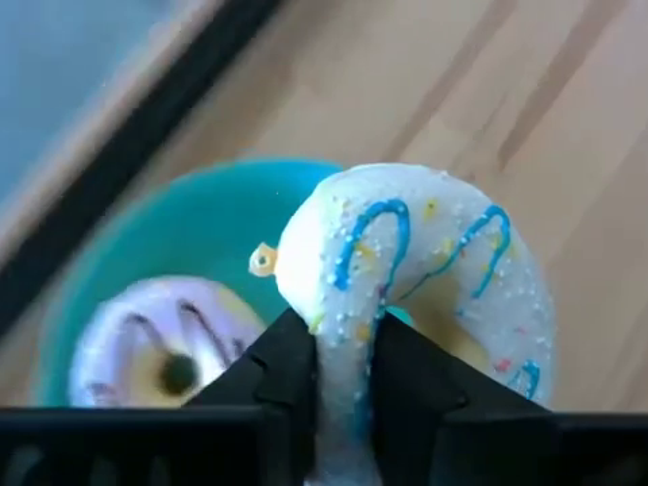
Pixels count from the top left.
Seen from the camera, the large pink-frosted donut located at 158,339 lies at a depth of 164 millimeters.
The vector from the large pink-frosted donut located at 158,339 to the point at 165,378 has a length of 15 millimeters.
The z-distance from the camera to the point at 204,87 is 210 millimeters.
Relative to the camera, the point at 312,330 sits at a depth of 82 millimeters.
Looking at the point at 612,153 and the point at 165,378, the camera sits closer to the point at 165,378.
Between the point at 204,87 and the point at 43,226, the distance is 99 millimeters.
